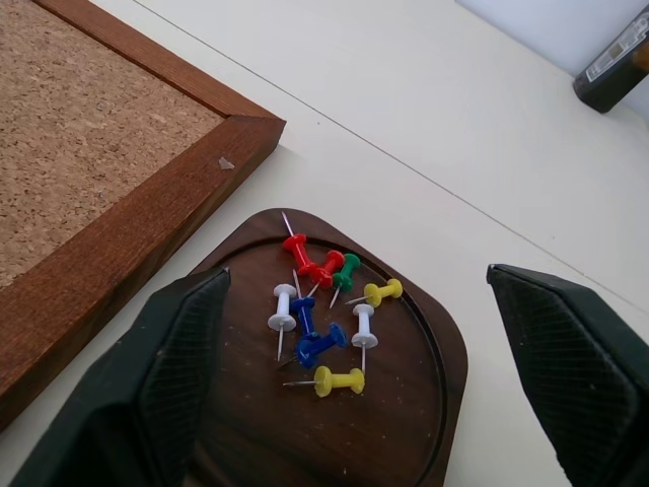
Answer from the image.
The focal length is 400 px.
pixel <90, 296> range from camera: 10.2 cm.
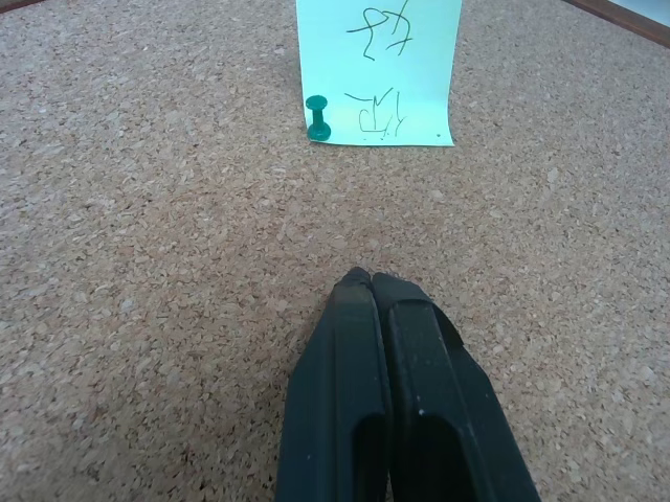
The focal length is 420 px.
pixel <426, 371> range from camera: 6.2 cm.
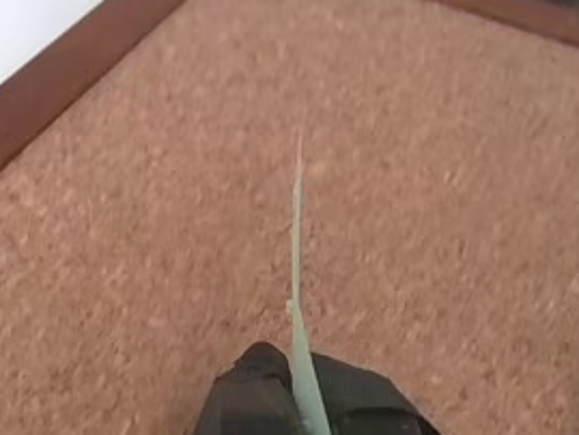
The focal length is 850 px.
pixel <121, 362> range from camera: 15.7 cm.
